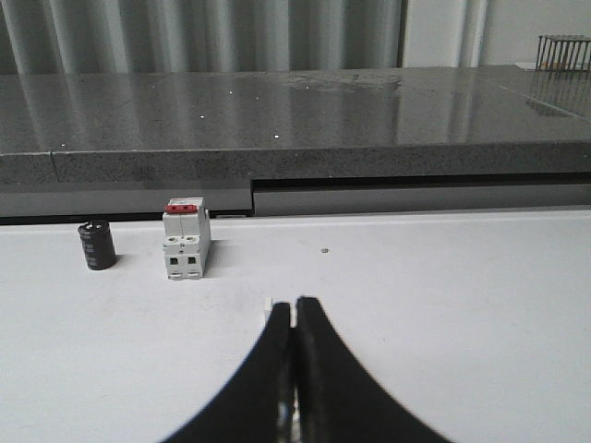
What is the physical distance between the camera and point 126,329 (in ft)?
1.30

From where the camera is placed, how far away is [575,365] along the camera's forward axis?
352 millimetres

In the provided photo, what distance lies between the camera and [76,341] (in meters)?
0.39

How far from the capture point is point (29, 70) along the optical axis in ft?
3.37

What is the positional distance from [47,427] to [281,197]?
0.35 metres

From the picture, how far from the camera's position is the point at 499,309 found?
41.4cm

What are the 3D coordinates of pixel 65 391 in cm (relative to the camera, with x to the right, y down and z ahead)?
(-16.6, 13.3, 33.6)

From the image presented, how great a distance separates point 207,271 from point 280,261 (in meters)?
0.08

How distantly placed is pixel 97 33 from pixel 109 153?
62.3 centimetres

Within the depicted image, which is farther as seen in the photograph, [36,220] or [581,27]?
[581,27]

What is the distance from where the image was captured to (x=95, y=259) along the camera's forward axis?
1.555 ft

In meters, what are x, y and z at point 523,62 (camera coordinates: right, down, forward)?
(0.548, -0.353, 1.090)

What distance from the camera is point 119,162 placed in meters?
0.54

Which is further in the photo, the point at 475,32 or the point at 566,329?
the point at 475,32

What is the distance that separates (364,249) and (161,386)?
0.867 feet

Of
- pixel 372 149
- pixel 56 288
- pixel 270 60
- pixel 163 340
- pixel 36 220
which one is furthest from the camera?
pixel 270 60

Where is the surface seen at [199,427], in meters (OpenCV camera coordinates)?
(-0.013, 0.030, 0.064)

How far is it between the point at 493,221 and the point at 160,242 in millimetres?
409

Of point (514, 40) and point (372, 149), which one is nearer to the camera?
point (372, 149)

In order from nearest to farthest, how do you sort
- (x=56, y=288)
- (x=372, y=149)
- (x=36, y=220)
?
1. (x=56, y=288)
2. (x=372, y=149)
3. (x=36, y=220)

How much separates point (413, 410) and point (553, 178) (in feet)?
1.38

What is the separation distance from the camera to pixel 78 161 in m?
0.54

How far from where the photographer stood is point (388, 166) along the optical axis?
0.55 metres
